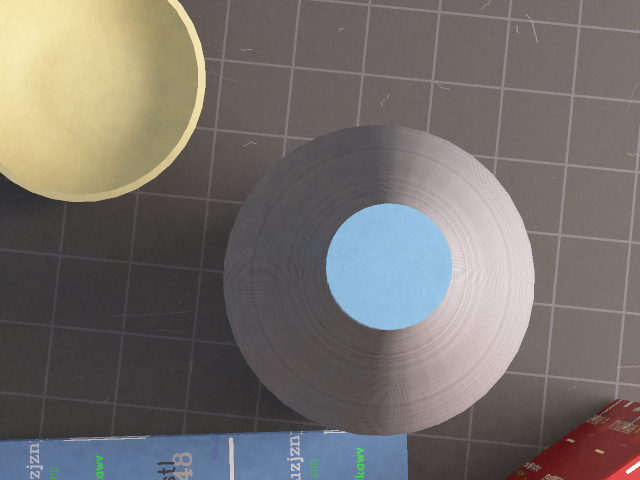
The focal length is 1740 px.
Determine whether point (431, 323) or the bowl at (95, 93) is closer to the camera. point (431, 323)
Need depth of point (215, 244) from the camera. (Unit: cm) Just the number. 72.6
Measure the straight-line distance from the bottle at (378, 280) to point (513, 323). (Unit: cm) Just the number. 8.0
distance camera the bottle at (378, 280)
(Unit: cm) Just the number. 41.3
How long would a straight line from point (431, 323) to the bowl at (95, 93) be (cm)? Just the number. 32.0
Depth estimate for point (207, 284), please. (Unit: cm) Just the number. 72.5
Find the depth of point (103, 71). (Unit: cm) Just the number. 72.6
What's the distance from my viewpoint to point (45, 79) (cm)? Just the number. 72.6
